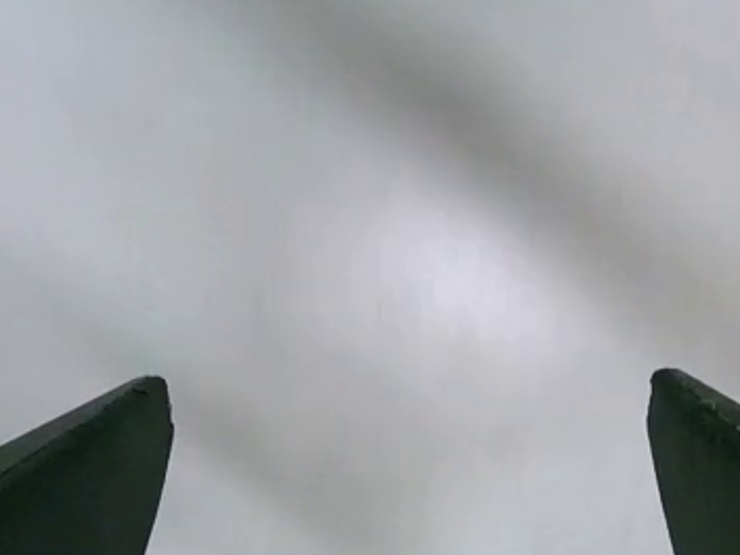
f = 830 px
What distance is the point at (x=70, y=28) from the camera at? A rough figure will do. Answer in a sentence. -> Measured from the camera, the point at (x=70, y=28) is 26 centimeters away.
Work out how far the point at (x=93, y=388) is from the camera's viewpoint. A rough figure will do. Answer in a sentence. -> The estimated depth of the point at (x=93, y=388) from the camera is 26 centimeters.
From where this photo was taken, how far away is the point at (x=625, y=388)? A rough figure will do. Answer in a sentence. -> Relative to the camera, the point at (x=625, y=388) sits at a depth of 27 centimeters.
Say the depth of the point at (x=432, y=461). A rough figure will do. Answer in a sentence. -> The z-distance from the camera to the point at (x=432, y=461) is 27 centimeters.
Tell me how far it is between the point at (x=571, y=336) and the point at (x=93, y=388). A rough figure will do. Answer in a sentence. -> From the point at (x=571, y=336) to the point at (x=93, y=388) it is 15 centimeters.
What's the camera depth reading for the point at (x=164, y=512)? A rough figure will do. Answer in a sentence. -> The point at (x=164, y=512) appears at a camera distance of 26 centimeters.
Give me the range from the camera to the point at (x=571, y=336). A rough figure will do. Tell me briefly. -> The camera depth at the point at (x=571, y=336) is 27 centimeters.
